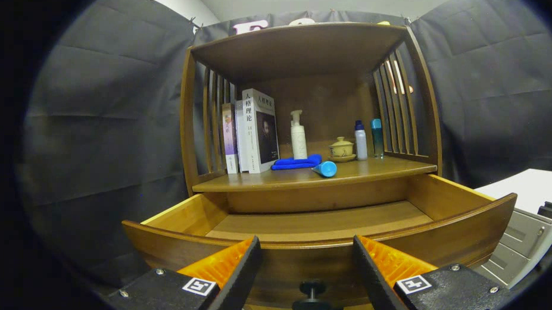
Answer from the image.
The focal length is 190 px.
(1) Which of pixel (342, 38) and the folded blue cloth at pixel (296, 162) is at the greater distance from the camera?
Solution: the folded blue cloth at pixel (296, 162)
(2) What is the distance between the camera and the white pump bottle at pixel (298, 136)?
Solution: around 60.0 cm
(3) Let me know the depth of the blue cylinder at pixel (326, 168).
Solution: around 36.6 cm
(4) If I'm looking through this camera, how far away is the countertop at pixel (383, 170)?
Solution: around 36.4 cm
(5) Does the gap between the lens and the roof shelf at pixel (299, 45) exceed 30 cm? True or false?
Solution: true
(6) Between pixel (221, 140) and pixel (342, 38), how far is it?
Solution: around 47.4 cm
